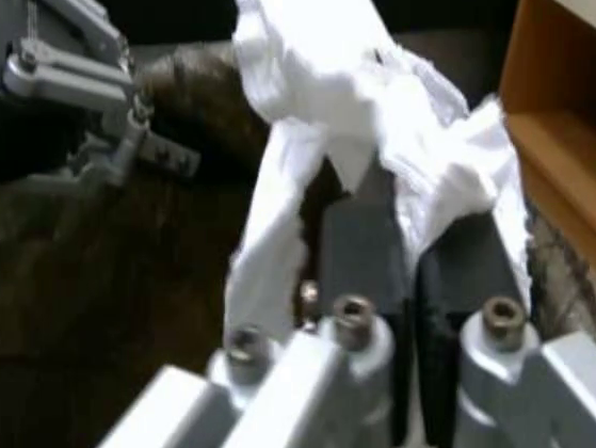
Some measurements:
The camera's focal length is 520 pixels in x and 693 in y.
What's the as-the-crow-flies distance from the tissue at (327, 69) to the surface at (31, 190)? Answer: 14.4 centimeters
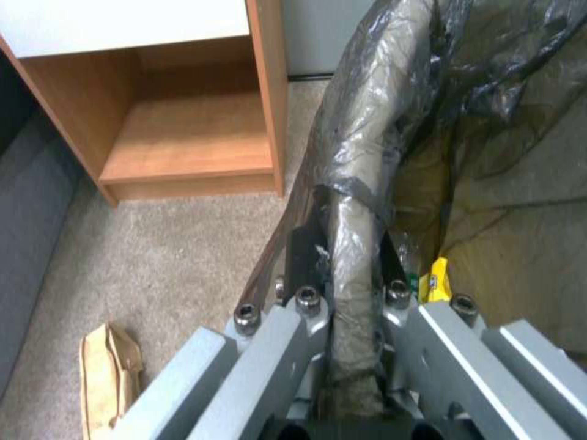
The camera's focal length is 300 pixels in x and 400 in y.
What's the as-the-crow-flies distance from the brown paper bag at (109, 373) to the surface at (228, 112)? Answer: 44.9 centimeters
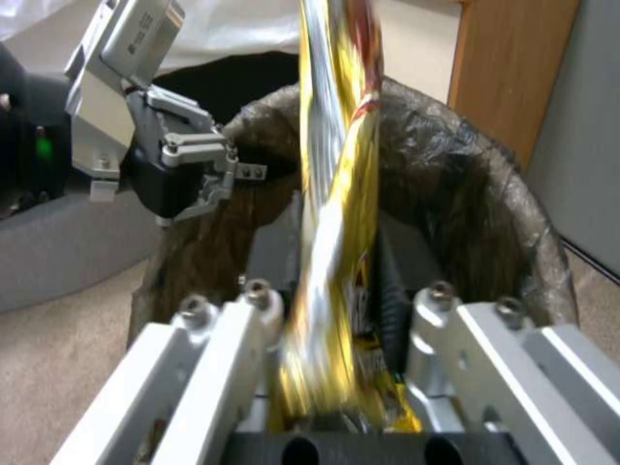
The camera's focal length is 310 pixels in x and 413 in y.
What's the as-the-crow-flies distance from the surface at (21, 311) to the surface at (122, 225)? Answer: 30.6 centimeters
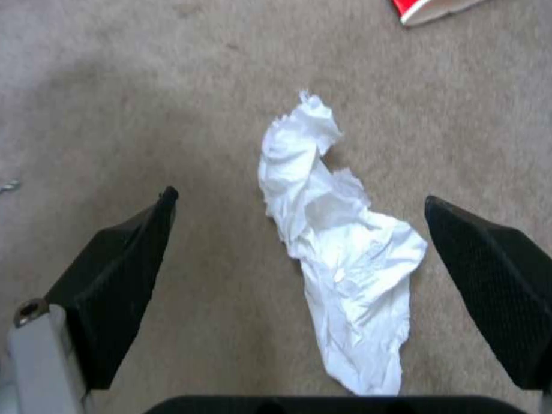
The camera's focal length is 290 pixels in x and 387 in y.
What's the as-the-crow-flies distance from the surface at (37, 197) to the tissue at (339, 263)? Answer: 22.8 centimeters
